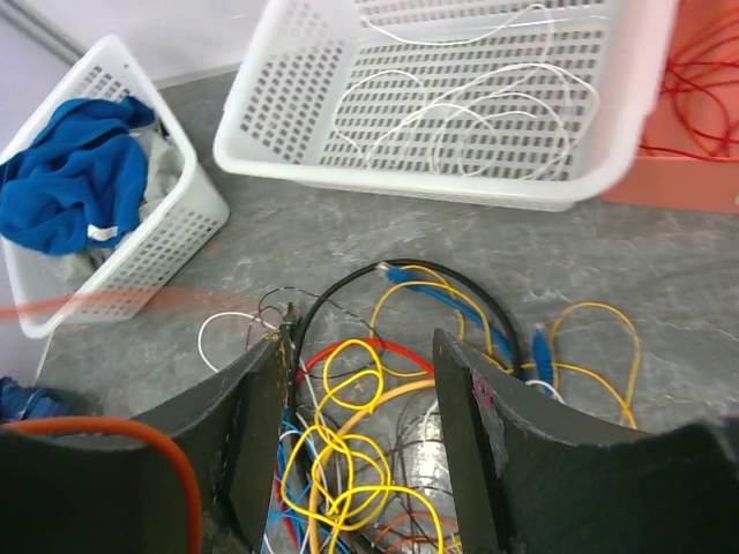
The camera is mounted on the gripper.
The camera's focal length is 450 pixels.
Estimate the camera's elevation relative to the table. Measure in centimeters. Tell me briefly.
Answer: It's 36.6 cm up.
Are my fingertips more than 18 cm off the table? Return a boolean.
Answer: True.
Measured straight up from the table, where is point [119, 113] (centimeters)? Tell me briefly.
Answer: It's 10.2 cm up.
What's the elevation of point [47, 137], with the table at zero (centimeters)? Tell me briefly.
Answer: Its height is 14.4 cm.
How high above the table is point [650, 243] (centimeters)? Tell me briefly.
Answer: It's 0.0 cm up.
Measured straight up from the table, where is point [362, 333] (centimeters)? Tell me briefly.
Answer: It's 0.0 cm up.
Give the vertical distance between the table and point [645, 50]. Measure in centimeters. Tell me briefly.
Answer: Its height is 10.3 cm.
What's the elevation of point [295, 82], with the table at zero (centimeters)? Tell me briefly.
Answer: It's 5.5 cm up.
